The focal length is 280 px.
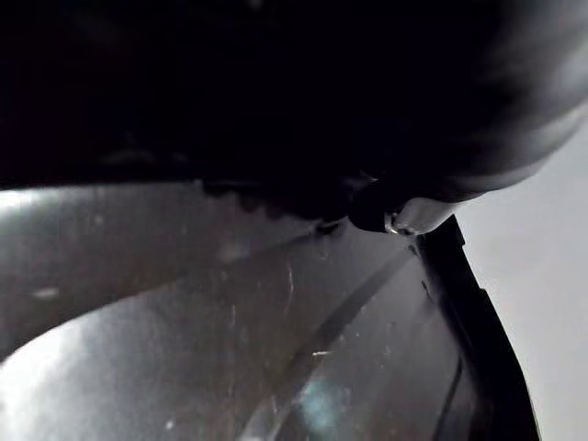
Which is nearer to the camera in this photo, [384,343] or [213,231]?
[213,231]

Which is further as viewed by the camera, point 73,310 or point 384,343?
point 384,343

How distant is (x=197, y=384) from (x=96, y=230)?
7.0 cm

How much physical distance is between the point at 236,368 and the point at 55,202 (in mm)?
88

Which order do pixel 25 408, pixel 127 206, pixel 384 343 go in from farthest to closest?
1. pixel 384 343
2. pixel 127 206
3. pixel 25 408

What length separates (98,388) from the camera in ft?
0.253

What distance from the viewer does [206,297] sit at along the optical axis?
0.255 ft

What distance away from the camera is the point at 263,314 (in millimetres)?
84

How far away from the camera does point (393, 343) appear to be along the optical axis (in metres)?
0.143

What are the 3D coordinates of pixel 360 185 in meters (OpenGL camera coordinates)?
(0.023, 0.018, -0.110)

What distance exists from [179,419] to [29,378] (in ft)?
0.151

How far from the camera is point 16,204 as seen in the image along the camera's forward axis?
9.3cm

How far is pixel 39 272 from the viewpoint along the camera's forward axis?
0.304 feet

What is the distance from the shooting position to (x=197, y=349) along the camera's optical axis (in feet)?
0.245

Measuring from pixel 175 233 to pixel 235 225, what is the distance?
0.020 metres

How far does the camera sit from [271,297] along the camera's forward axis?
8.9 centimetres

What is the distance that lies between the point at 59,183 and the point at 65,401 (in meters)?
0.069

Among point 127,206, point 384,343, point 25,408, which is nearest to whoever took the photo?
point 25,408

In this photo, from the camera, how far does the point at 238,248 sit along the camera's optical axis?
0.279ft

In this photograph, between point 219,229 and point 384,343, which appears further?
point 384,343

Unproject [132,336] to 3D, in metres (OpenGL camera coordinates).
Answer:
(-0.051, -0.032, -0.085)

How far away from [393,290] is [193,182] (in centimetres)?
12.7

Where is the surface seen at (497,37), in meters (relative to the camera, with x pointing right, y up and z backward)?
(0.032, 0.032, -0.046)
